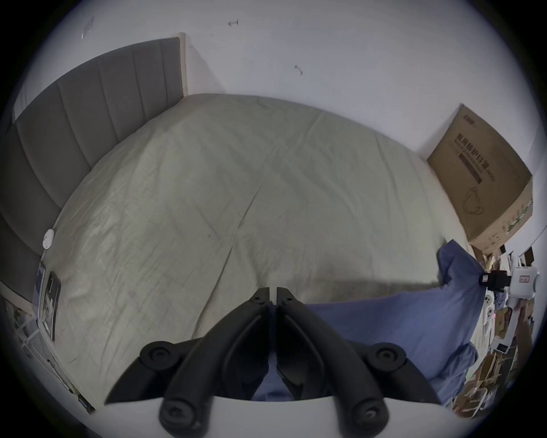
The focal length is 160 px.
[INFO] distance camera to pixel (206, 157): 31 cm
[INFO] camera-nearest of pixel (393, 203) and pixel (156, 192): pixel (156, 192)
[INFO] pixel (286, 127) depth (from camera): 45 cm
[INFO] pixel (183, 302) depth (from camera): 17 cm
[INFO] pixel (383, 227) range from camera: 28 cm
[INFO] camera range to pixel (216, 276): 19 cm
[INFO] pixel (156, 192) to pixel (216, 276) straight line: 20 cm
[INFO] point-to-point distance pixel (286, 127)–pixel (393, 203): 37 cm
